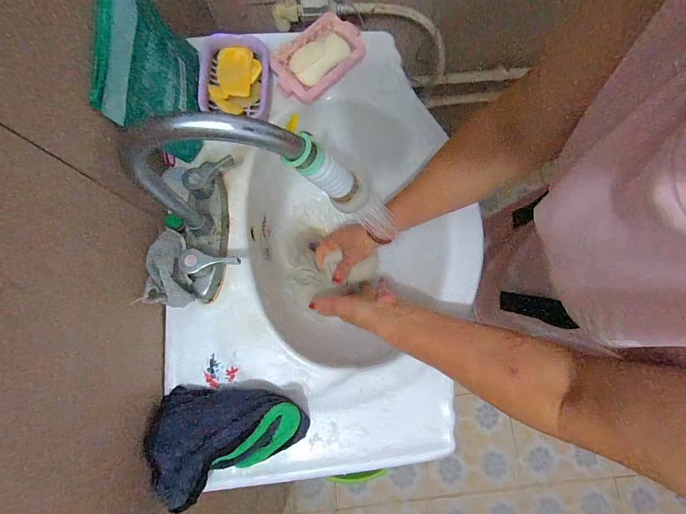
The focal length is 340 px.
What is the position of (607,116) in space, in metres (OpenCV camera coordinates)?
(0.184, -0.098, 0.235)

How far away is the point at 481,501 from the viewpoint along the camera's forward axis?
3.542ft

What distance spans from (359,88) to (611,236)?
39.9cm

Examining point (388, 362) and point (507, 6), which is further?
point (507, 6)

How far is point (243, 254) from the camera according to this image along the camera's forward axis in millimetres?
441

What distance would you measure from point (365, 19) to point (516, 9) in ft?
1.004

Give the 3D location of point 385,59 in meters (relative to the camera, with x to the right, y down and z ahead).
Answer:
(0.063, -0.292, 0.503)

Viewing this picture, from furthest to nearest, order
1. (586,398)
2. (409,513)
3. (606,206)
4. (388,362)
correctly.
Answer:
1. (409,513)
2. (388,362)
3. (586,398)
4. (606,206)

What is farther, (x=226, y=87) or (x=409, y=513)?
(x=409, y=513)

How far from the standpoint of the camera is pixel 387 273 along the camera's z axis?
51.1cm

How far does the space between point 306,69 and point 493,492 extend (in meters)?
1.293

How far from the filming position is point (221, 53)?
47.0cm

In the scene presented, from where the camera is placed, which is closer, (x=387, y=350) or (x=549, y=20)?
(x=387, y=350)

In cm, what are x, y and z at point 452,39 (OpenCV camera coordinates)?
(24.1, -48.1, 74.9)

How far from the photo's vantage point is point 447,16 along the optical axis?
0.710 metres

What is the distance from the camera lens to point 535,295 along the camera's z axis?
0.476m

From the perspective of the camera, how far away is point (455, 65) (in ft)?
2.592

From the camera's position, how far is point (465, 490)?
1.083 metres

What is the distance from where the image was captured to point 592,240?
263 mm

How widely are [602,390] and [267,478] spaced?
0.345 metres

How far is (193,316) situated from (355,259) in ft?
0.782

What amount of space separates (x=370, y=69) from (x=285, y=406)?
47.3cm

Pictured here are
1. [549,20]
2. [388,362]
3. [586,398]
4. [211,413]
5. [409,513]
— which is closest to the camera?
[586,398]
